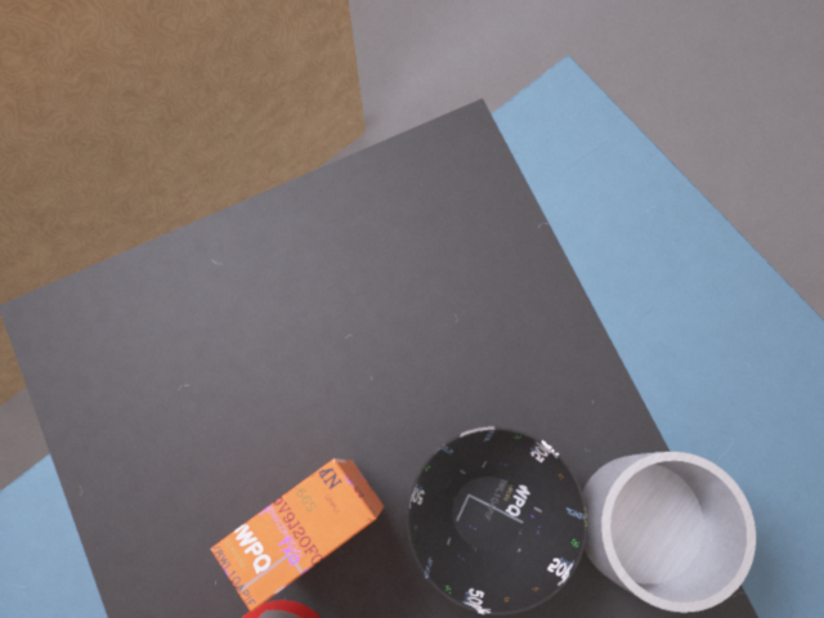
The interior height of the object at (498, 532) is 4.6 centimeters.
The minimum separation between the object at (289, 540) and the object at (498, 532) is 1.4 centimeters.
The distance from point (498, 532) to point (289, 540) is 15.7 centimeters.
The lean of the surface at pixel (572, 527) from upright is 23 deg.
